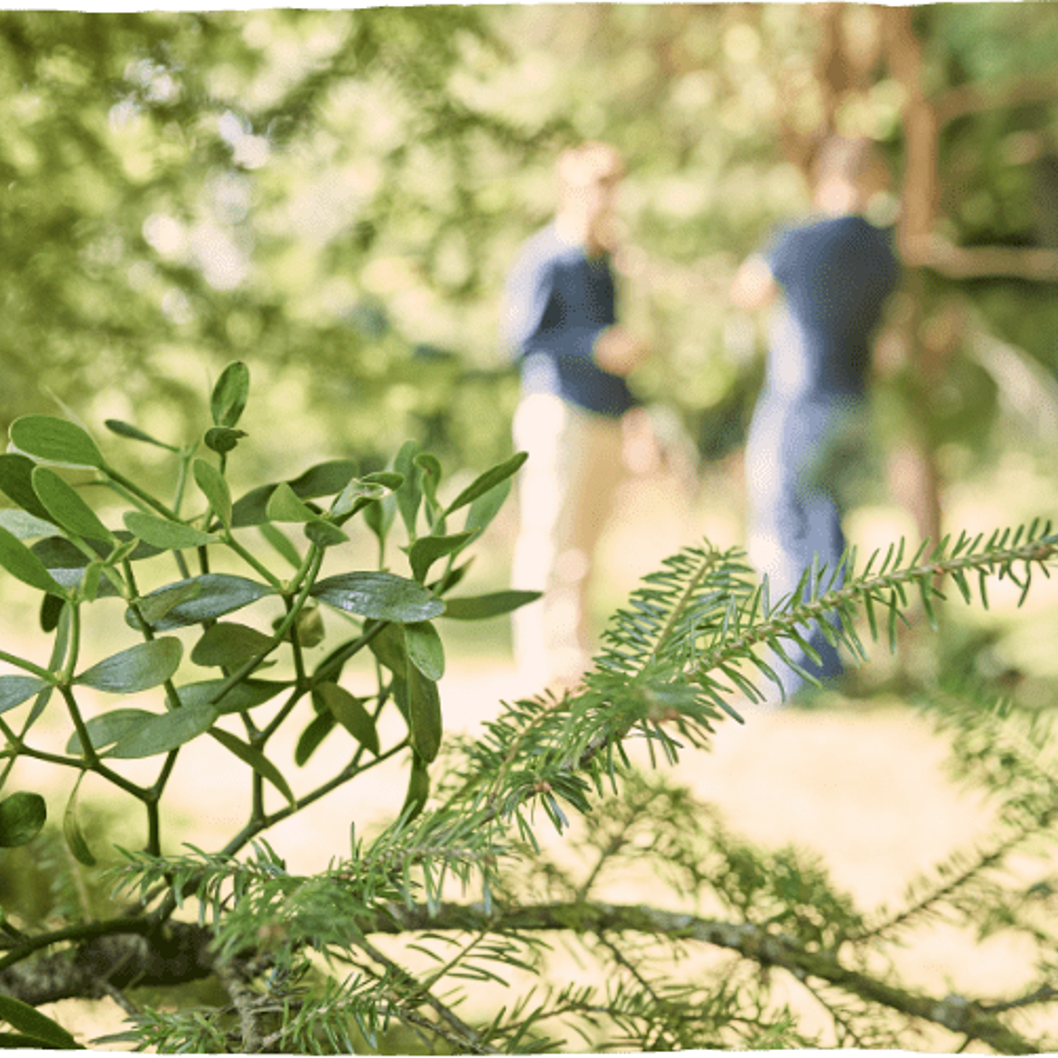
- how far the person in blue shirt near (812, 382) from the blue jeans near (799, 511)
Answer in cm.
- Around 42.8 cm, point to point.
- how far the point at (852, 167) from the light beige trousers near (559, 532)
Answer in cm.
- Around 150.2 cm, point to point.
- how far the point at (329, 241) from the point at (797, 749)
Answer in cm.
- Around 193.3 cm, point to point.
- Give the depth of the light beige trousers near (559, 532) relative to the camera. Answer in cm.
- The depth is 417.7 cm.
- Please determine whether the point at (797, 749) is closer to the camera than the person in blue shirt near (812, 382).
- Yes.
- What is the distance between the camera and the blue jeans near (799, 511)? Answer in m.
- It's 4.160 m away.
